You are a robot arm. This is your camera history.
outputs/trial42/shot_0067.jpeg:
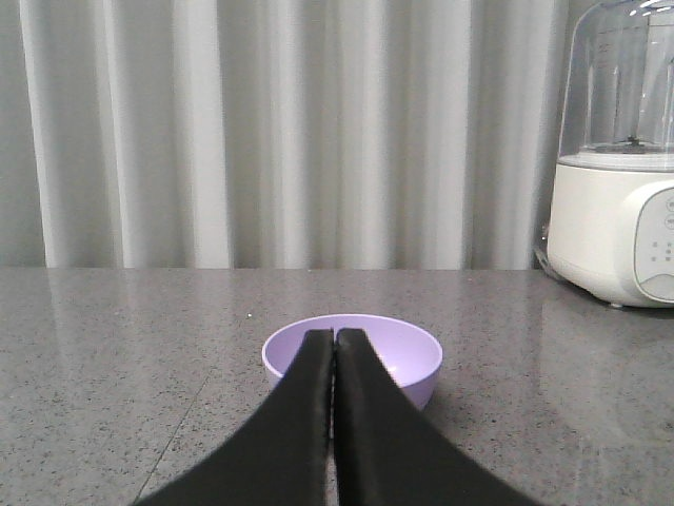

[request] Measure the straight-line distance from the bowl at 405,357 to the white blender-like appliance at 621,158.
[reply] 38.7 centimetres
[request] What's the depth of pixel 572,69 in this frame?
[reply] 72.0 centimetres
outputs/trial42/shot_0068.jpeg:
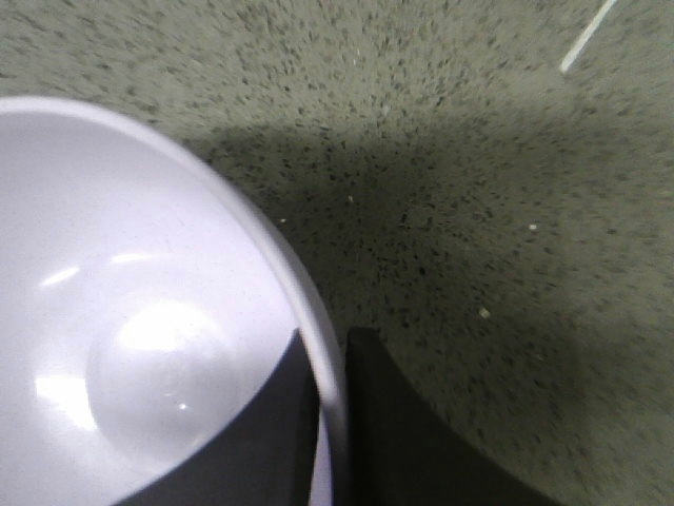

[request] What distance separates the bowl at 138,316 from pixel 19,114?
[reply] 6.4 centimetres
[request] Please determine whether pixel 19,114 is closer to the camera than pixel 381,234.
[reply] yes
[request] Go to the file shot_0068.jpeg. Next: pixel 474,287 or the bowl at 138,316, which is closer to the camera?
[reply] the bowl at 138,316
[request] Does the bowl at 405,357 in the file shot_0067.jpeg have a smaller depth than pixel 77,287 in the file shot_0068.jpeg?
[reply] no
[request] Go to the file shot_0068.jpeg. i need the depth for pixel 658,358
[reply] 19.2 centimetres
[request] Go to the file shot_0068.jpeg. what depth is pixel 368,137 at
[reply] 20.5 centimetres
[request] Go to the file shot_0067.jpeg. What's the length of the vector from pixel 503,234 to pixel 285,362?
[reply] 53.4 centimetres
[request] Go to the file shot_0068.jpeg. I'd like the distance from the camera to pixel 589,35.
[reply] 21.2 centimetres
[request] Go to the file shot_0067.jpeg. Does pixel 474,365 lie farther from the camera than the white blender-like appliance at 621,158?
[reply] no
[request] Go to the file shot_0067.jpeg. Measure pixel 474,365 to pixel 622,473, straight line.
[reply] 16.2 centimetres
